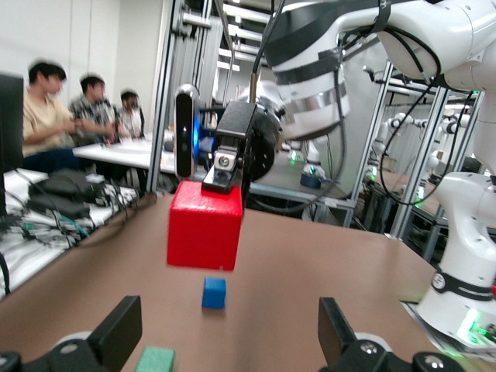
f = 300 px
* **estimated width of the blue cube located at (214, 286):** 5 cm.
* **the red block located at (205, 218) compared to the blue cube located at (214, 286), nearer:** The red block.
